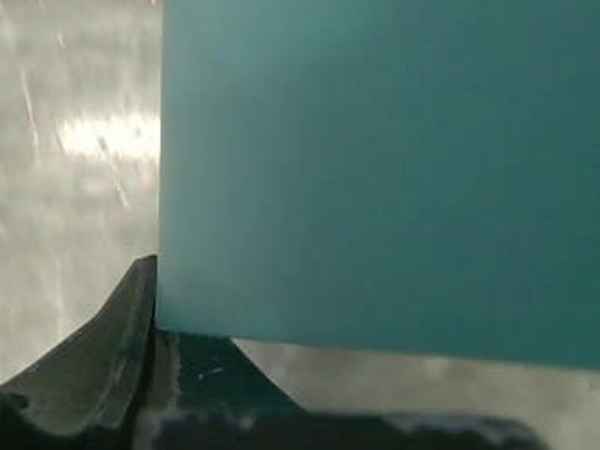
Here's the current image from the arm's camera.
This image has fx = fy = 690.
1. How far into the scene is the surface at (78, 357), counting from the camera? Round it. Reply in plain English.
3 inches or so.
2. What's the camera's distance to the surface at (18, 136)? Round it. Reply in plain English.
It's roughly 9 inches from the lens.
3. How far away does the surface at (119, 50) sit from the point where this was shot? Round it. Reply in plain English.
The depth is 9 inches.
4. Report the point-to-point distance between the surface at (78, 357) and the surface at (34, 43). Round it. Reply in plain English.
It's about 6 inches.
